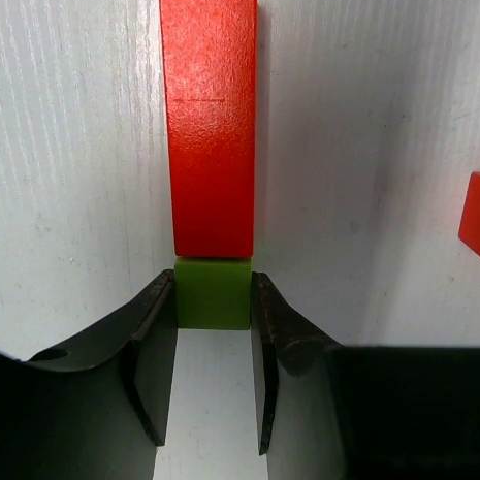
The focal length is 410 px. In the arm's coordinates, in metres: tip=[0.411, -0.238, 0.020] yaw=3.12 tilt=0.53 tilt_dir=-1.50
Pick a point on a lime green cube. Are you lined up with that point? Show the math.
Lime green cube: pixel (213, 288)
Going straight down, the gripper lands at: (215, 281)
Error right in the picture ≈ 0.001 m
Error up in the picture ≈ 0.006 m
Picture right, in the arm's axes = (cos(yaw), sin(yaw)) = (cos(3.12), sin(3.12)) = (-1.000, 0.022)
Picture up, in the arm's axes = (-sin(yaw), cos(yaw)) = (-0.022, -1.000)
Move = error right × picture right + error up × picture up = 0.001 × (-1.000, 0.022) + 0.006 × (-0.022, -1.000) = (-0.001, -0.006) m
New position = tip + move = (0.411, -0.238) + (-0.001, -0.006) = (0.410, -0.244) m
Distance to move = √((-0.001)² + (-0.006)²) = 0.006 m
Lined up (within 0.02 m)? 0.006 < 0.02, so yes
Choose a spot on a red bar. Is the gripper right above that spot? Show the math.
Red bar: pixel (209, 23)
Going straight down, the gripper lands at: (215, 281)
Error right in the picture ≈ 0.001 m
Error up in the picture ≈ 0.083 m
Picture right, in the arm's axes = (cos(yaw), sin(yaw)) = (cos(3.12), sin(3.12)) = (-1.000, 0.022)
Picture up, in the arm's axes = (-sin(yaw), cos(yaw)) = (-0.022, -1.000)
Move = error right × picture right + error up × picture up = 0.001 × (-1.000, 0.022) + 0.083 × (-0.022, -1.000) = (-0.003, -0.083) m
New position = tip + move = (0.411, -0.238) + (-0.003, -0.083) = (0.408, -0.321) m
Distance to move = √((-0.003)² + (-0.083)²) = 0.083 m
Lined up (within 0.02 m)? 0.083 ≥ 0.02, so no
